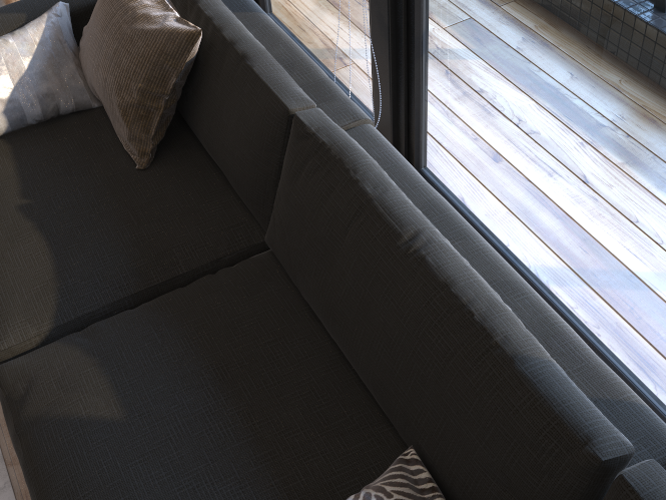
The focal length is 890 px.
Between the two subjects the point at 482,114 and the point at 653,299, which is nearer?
the point at 653,299

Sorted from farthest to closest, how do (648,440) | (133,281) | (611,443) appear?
1. (133,281)
2. (648,440)
3. (611,443)

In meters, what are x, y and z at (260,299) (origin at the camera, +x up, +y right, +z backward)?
(-0.11, -0.16, -1.94)

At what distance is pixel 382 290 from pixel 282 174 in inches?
16.2

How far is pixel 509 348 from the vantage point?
1.43 m

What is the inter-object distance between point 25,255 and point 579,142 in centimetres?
128

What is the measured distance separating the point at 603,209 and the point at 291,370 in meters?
0.75

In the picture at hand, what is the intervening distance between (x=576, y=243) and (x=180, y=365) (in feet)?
3.12

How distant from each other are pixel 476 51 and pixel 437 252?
755 mm

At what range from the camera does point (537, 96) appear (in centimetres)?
199

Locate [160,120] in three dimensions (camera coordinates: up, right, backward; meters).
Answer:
(0.33, -0.44, -2.24)

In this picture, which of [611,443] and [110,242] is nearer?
[611,443]

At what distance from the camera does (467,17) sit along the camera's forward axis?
6.93 feet

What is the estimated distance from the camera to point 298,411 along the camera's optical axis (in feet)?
5.68

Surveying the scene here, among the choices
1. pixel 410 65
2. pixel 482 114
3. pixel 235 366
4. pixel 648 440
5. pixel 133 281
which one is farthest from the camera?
pixel 410 65

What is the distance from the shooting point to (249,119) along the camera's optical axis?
200 centimetres

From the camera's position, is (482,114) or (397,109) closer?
(482,114)

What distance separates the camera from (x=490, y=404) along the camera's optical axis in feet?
4.67

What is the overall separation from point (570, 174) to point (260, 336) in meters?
0.77

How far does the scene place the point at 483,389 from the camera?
1.44m

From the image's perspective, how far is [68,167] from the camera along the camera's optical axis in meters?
2.27

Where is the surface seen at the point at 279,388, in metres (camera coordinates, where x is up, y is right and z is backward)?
(-0.27, -0.11, -1.77)

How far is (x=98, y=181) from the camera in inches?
87.7
